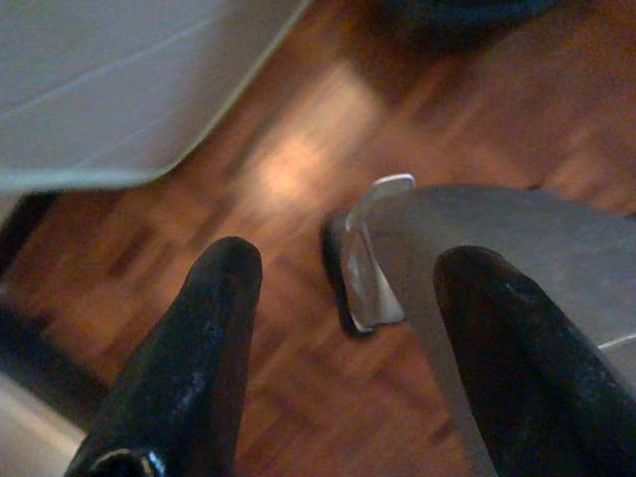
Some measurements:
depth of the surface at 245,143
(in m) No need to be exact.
It's about 0.62 m away.
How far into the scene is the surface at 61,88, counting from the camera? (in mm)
About 283 mm.
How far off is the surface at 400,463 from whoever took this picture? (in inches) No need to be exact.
It's 27 in away.
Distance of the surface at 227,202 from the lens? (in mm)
Approximately 636 mm.
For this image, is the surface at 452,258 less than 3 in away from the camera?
No.
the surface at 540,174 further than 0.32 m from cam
Yes.
